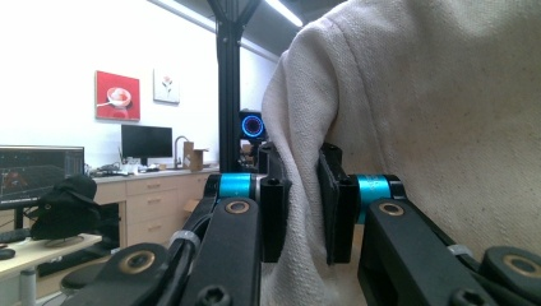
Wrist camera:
What is the depth value of the fabric located at (414, 128) (inches)? 5
How far does the camera sit from the spot at pixel (467, 111) (inches)? 5
What's the spatial distance between the spot at pixel (69, 24) and the fabric located at (414, 128) (inches)? 135
